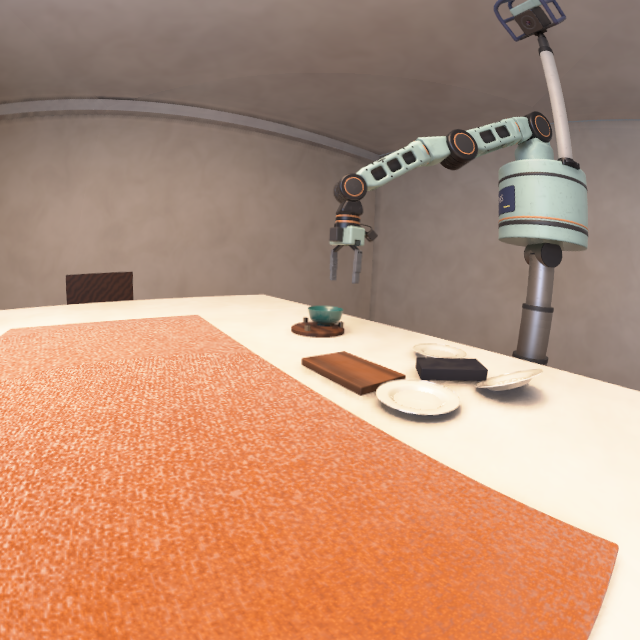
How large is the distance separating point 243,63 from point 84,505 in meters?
3.000

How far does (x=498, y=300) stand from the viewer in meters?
3.132

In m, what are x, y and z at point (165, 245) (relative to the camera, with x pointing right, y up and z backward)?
(-1.628, 0.785, -2.984)

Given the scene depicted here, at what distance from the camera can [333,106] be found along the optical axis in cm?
285.8

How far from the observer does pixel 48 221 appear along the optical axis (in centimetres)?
218.6

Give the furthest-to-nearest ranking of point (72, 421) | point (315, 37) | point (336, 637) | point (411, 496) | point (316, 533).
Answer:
1. point (315, 37)
2. point (72, 421)
3. point (411, 496)
4. point (316, 533)
5. point (336, 637)

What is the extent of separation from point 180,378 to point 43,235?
3.210 metres

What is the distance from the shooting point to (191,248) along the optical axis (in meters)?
3.158

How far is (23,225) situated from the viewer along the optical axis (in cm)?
202.1

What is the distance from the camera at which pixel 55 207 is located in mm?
2201

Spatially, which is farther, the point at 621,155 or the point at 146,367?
the point at 621,155

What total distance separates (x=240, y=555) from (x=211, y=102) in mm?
3702

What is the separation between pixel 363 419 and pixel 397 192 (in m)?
4.425

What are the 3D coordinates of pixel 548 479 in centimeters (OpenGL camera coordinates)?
(22.3, -15.6, -22.3)

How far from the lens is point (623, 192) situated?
1.796m

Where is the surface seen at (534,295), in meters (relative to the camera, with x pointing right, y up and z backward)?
(0.733, 0.084, -0.903)

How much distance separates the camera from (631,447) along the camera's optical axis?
0.767 feet

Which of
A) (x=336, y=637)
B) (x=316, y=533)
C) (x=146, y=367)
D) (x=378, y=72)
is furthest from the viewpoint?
(x=378, y=72)

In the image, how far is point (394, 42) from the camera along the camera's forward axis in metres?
1.655

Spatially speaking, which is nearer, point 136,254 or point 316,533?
point 316,533

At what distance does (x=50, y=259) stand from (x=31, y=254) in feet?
0.760

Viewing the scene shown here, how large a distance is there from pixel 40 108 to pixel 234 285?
3.068 m

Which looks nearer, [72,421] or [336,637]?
[336,637]
